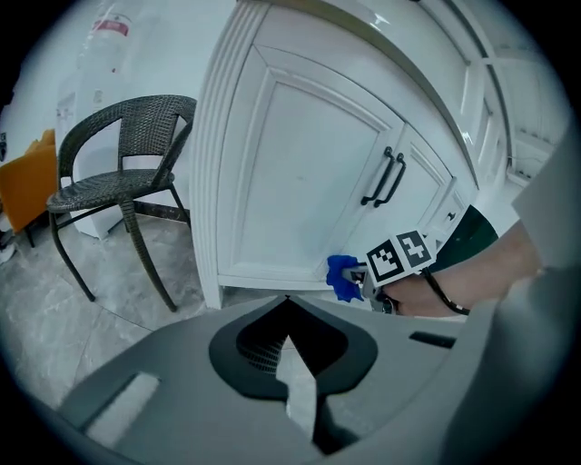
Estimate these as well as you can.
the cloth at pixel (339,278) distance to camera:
0.327 m
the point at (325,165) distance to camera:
0.218 m
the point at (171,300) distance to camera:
0.334 m
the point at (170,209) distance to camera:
0.686 m
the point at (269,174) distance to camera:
0.215 m
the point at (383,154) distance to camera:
0.212 m
